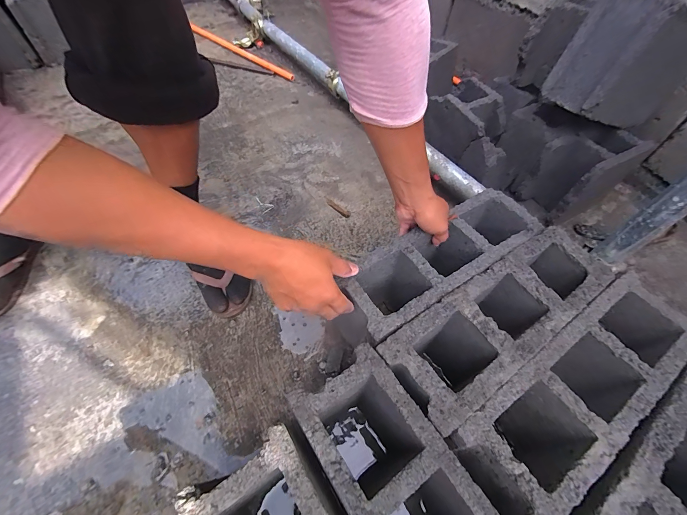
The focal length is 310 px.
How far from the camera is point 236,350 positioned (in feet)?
1.842

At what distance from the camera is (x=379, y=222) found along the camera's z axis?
761 mm

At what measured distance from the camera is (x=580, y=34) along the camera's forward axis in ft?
1.939

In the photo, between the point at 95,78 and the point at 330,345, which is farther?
the point at 330,345

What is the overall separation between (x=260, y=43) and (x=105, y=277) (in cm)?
111.7

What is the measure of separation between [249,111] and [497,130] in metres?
0.758

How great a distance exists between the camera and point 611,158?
0.667 m

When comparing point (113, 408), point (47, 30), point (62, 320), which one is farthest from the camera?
point (47, 30)

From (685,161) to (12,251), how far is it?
1525 mm

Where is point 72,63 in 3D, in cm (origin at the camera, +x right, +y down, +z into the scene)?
(-33.0, -23.7, 37.2)

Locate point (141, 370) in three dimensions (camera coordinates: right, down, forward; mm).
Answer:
(-351, 198, 532)

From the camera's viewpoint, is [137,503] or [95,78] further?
[137,503]

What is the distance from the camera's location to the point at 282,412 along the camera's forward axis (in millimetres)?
506

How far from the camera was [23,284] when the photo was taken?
60.5cm

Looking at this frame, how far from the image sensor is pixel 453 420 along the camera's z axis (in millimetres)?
348

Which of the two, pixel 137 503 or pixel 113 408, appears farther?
pixel 113 408

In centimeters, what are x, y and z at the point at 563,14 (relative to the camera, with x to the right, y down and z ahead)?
(49.1, -54.2, 68.0)

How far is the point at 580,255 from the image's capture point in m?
0.496

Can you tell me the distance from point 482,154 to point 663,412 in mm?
570

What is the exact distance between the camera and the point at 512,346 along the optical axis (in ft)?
1.313

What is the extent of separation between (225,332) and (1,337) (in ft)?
1.290

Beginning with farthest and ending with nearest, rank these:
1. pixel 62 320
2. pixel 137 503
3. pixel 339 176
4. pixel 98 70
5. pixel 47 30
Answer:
pixel 47 30 → pixel 339 176 → pixel 62 320 → pixel 137 503 → pixel 98 70

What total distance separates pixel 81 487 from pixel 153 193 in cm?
47.2
